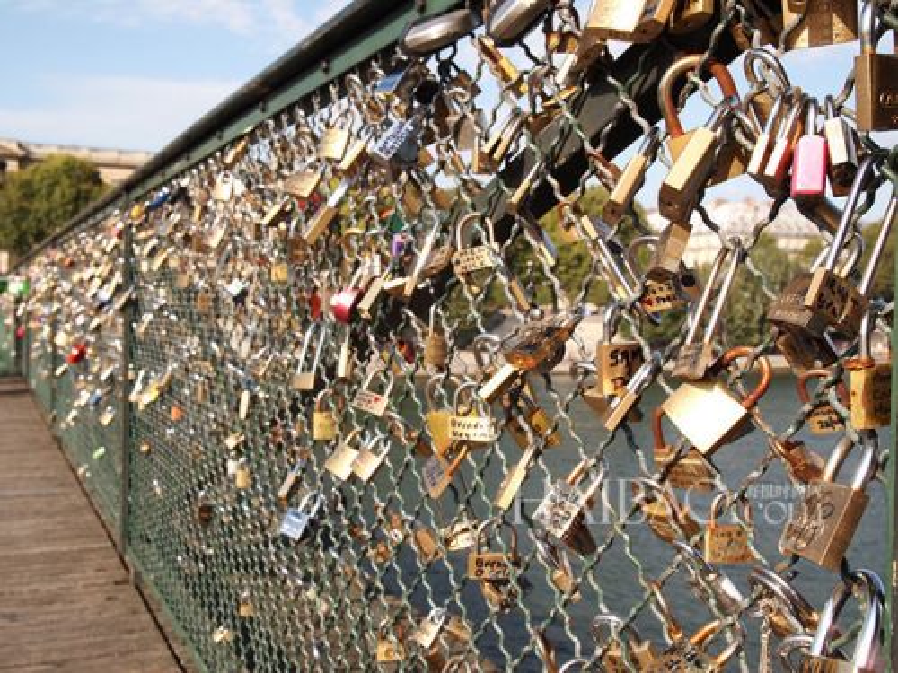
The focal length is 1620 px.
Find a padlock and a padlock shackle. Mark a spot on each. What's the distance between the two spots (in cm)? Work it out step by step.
Padlock: pixel (832, 508), depth ≈ 78.6 cm
Padlock shackle: pixel (850, 210), depth ≈ 79.9 cm
Difference in the image plane ≈ 14.6 cm
Depth difference = 79.9 - 78.6 = 1.3 cm
Total distance = √(difference in the image plane² + depth difference²) = √(14.6² + 1.3²) = 14.7 cm
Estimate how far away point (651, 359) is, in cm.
92.7
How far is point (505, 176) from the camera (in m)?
1.152
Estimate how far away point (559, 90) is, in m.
1.060
